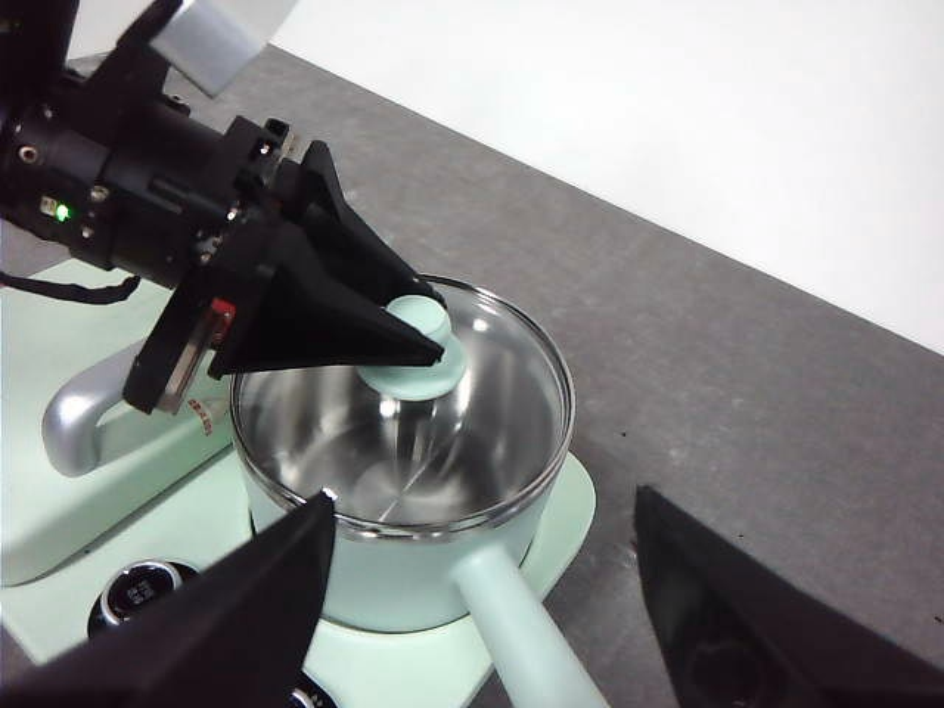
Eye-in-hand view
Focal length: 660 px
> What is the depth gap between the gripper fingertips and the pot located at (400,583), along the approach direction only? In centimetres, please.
12.1 centimetres
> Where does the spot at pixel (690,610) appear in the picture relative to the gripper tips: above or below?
below
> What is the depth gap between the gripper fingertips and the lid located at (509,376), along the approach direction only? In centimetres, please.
20.5 centimetres
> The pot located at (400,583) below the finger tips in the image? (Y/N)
Y
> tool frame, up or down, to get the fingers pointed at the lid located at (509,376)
down
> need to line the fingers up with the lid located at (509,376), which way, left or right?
right
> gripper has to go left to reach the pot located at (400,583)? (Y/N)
Y
